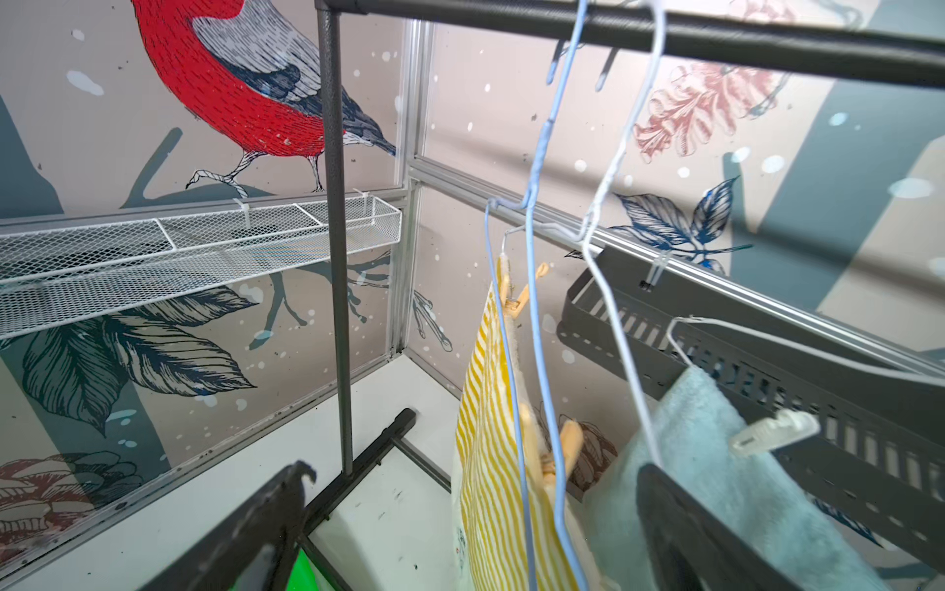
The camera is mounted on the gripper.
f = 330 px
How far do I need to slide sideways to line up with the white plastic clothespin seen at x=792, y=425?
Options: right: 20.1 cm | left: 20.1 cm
right: 20.1 cm
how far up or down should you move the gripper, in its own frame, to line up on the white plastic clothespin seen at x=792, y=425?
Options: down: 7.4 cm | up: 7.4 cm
down: 7.4 cm
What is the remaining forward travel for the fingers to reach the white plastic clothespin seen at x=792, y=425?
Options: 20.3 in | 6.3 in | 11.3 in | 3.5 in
3.5 in
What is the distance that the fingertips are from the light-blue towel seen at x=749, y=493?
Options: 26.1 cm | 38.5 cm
26.1 cm
